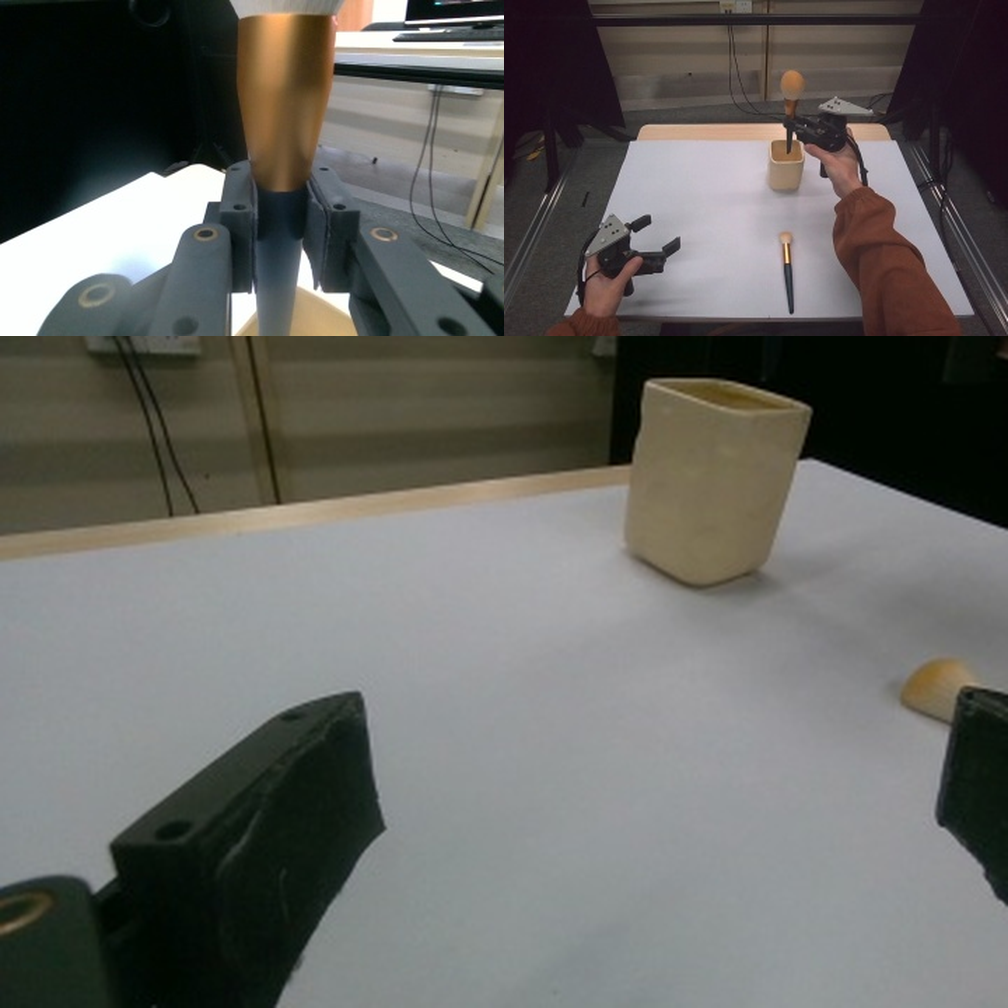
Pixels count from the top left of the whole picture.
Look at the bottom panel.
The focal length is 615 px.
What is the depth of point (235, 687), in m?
0.260
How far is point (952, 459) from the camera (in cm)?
94.6
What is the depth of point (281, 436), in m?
1.337
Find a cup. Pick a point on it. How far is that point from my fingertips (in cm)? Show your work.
Where the fingertips would meet: at (648, 716), depth ~ 11.4 cm
Cup: at (715, 475), depth ~ 34.4 cm
Forward = object depth - fingertip depth = 34.4 - 11.4 = 23.0 cm
Right of the fingertips ~ 5.7 cm
Down from the fingertips ~ -12.0 cm
Total distance = sqrt(forward**2 + right**2 + down**2) = sqrt(23.0**2 + 5.7**2 + (-12.0)**2) = 26.6 cm
